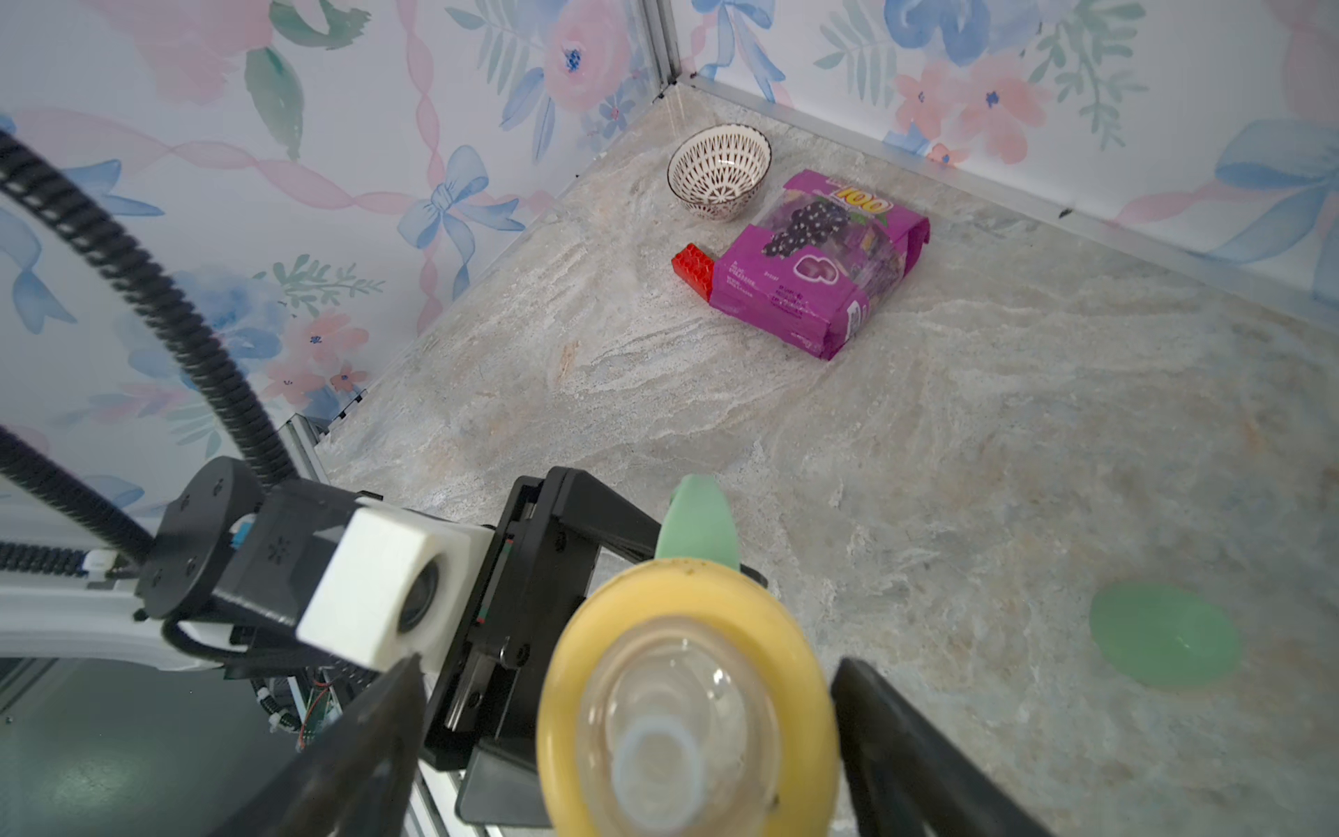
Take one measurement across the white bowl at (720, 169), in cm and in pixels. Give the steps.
Physical size ≈ 10.0 cm
Opposite edges: (686, 139), (754, 194)
Size in the image = √((754 - 686)² + (194 - 139)²) = 87 px
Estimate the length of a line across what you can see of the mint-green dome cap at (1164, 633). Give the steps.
Physical size ≈ 6.9 cm
Opposite edges: (1153, 686), (1175, 587)
Size in the image = √((1175 - 1153)² + (686 - 587)²) = 101 px
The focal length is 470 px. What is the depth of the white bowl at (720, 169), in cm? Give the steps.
Depth = focal length · physical size / size in the image = 470 · 10.0 / 87 = 54.0 cm
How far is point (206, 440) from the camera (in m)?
0.592
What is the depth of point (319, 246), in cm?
55.7
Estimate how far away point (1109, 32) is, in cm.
36.5
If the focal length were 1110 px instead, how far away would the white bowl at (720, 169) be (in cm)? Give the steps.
Depth = focal length · physical size / size in the image = 1110 · 10.0 / 87 = 127.6 cm
